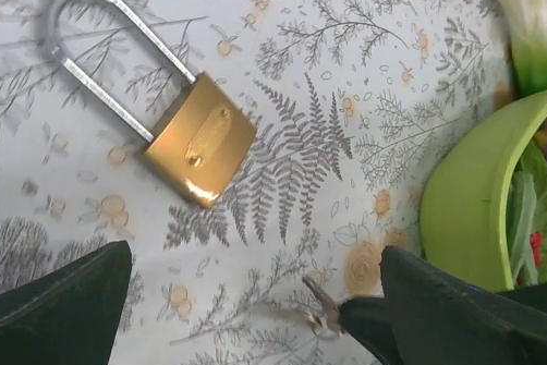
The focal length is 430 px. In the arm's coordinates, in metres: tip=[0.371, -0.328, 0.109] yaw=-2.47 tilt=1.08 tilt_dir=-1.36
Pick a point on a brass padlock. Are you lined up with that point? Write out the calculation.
Brass padlock: at (203, 137)
Where the gripper would land, going straight down: (148, 241)
Offset right in the picture ≈ 0.020 m
Offset up in the picture ≈ 0.051 m
Picture right, in the arm's axes = (cos(yaw), sin(yaw)) = (cos(-2.47), sin(-2.47)) = (-0.783, -0.622)
Picture up, in the arm's axes = (-sin(yaw), cos(yaw)) = (0.622, -0.783)
Move = offset right · picture right + offset up · picture up = 0.020 · (-0.783, -0.622) + 0.051 · (0.622, -0.783) = (0.016, -0.052) m
Target = tip + move = (0.371, -0.328) + (0.016, -0.052) = (0.387, -0.380) m
Distance to move = √(0.016² + (-0.052)²) = 0.054 m
Lined up (within 0.02 m)? 0.054 ≥ 0.02, so no
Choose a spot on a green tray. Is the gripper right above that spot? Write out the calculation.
Green tray: at (466, 192)
Where the gripper would land, going straight down: (148, 241)
Offset right in the picture ≈ 0.224 m
Offset up in the picture ≈ 0.030 m
Picture right, in the arm's axes = (cos(yaw), sin(yaw)) = (cos(-2.47), sin(-2.47)) = (-0.783, -0.622)
Picture up, in the arm's axes = (-sin(yaw), cos(yaw)) = (0.622, -0.783)
Move = offset right · picture right + offset up · picture up = 0.224 · (-0.783, -0.622) + 0.030 · (0.622, -0.783) = (-0.157, -0.163) m
Target = tip + move = (0.371, -0.328) + (-0.157, -0.163) = (0.214, -0.491) m
Distance to move = √((-0.157)² + (-0.163)²) = 0.226 m
Lined up (within 0.02 m)? 0.226 ≥ 0.02, so no
